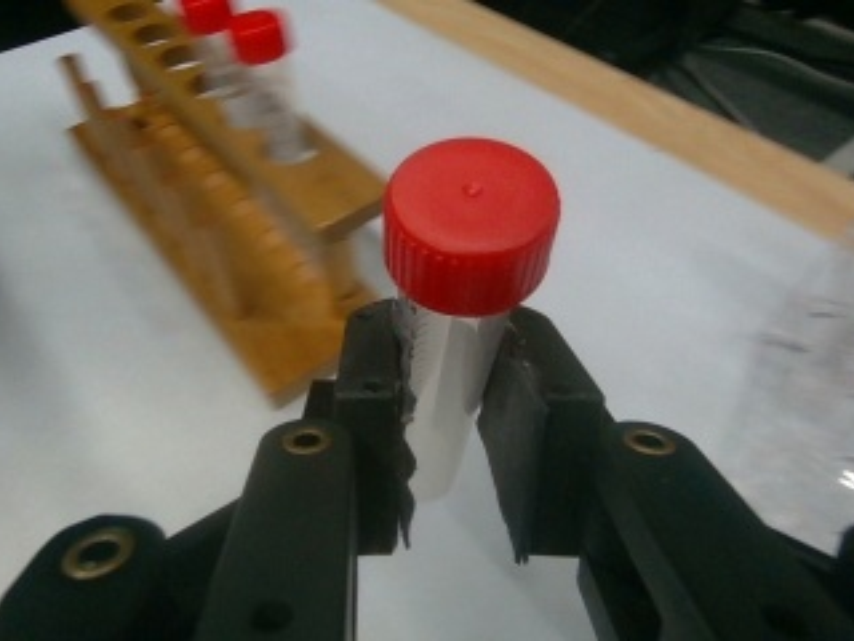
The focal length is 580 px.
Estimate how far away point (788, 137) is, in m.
1.393
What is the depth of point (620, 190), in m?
0.336
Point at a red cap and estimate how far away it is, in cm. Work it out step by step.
Position in the image: (471, 201)
Edges: (472, 140), (472, 316)
Size in pixels = 316 - 140 = 176 px
Real size ≈ 2.1 cm
Distance = focal length · real size / size in pixels = 580 · 2.1 / 176 = 6.9 cm
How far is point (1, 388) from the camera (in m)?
0.256
